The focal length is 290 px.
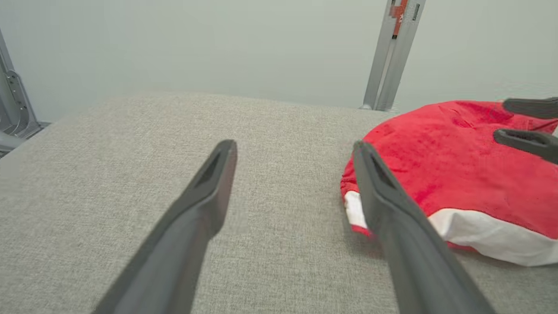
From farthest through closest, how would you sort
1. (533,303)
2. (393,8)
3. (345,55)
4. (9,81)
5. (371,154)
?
(9,81), (345,55), (393,8), (533,303), (371,154)

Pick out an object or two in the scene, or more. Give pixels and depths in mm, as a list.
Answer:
- garment (476, 179): 241 mm

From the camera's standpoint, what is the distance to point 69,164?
0.308 meters

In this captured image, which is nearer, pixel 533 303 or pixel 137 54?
pixel 533 303

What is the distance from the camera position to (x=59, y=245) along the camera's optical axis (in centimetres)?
22.8

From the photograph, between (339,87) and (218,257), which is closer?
(218,257)

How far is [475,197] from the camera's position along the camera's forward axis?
228 millimetres

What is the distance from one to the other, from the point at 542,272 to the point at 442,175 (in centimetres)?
10.7

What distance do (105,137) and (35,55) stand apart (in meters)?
0.667

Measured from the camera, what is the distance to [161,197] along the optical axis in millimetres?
271

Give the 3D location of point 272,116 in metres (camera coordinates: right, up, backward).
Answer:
(-0.009, 0.058, -0.411)

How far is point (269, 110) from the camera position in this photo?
427 mm

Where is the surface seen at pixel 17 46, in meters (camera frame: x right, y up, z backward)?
(-0.708, 0.297, -0.753)

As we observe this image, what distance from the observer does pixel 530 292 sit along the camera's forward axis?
21.8cm

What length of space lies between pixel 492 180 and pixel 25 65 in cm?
107.5

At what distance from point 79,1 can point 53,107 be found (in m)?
0.352

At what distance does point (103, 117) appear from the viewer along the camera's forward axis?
1.286 feet

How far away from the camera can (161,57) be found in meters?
0.744
